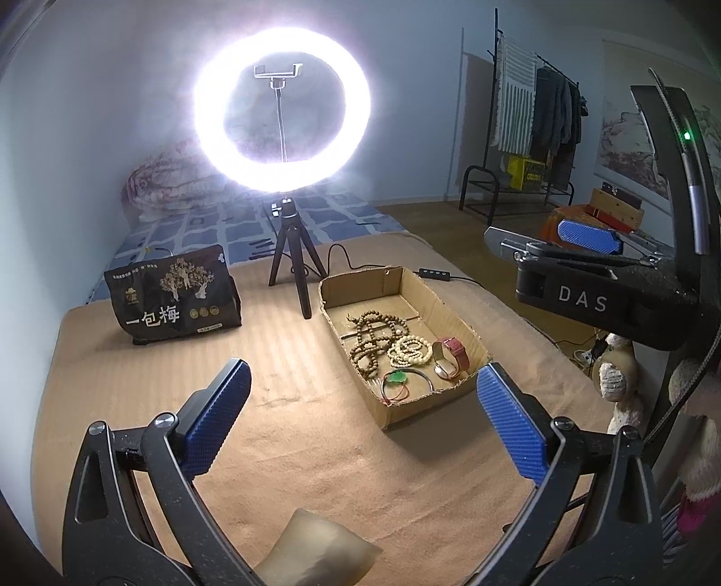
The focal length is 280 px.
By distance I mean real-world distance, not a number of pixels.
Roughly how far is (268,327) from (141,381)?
0.811 feet

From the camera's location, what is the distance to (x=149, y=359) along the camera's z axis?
35.8 cm

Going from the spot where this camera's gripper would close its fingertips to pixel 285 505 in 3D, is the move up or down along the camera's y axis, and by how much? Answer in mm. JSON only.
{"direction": "down", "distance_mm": 200}

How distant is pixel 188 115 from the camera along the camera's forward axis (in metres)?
0.902

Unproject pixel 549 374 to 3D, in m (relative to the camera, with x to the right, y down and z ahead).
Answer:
(0.314, 0.150, 0.368)

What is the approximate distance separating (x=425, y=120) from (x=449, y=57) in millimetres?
594

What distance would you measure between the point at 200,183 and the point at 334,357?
982mm

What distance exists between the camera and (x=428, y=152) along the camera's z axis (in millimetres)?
1895

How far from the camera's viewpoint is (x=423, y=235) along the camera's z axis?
62.65 inches

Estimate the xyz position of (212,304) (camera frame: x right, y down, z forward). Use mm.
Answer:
(-241, 32, 405)

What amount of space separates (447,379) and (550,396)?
0.587 feet

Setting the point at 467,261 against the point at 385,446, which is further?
the point at 467,261

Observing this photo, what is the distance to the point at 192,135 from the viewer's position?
0.842 m

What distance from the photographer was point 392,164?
1.852m

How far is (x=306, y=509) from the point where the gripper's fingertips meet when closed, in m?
0.226

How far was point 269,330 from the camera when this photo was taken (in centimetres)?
44.6

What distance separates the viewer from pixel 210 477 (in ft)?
0.747

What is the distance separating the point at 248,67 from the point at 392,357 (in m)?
0.478

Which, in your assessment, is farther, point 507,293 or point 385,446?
point 507,293

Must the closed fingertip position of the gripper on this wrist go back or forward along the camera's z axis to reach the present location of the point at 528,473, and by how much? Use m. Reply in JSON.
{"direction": "back", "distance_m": 0.072}

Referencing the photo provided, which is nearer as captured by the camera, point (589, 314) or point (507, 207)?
point (589, 314)

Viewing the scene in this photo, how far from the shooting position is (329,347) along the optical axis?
0.421 metres

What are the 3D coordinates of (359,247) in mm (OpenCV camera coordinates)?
(-5, -94, 707)

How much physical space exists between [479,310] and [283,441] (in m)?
0.414

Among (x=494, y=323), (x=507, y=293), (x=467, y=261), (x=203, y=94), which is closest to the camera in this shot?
(x=203, y=94)

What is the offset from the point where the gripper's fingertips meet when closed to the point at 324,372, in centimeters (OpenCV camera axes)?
(-5.3, 9.0, 24.9)

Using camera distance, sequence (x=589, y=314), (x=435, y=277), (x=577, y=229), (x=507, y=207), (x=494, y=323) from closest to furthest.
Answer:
(x=589, y=314) → (x=577, y=229) → (x=494, y=323) → (x=435, y=277) → (x=507, y=207)
